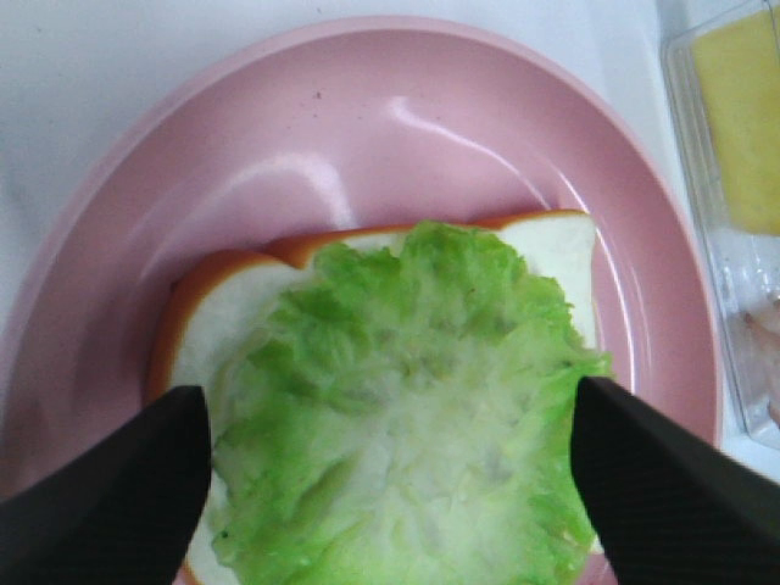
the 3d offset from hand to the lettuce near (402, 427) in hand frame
4 mm right, then 21 mm down, then 28 mm forward
